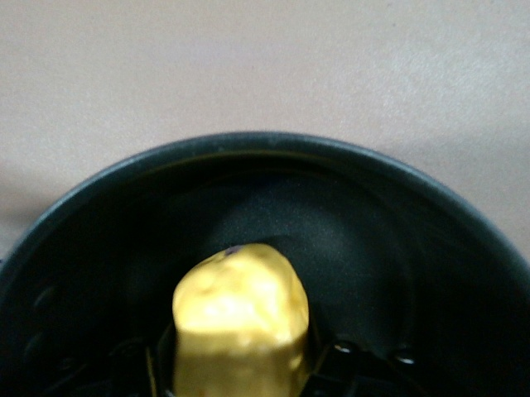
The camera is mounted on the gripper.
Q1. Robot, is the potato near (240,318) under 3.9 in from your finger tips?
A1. yes

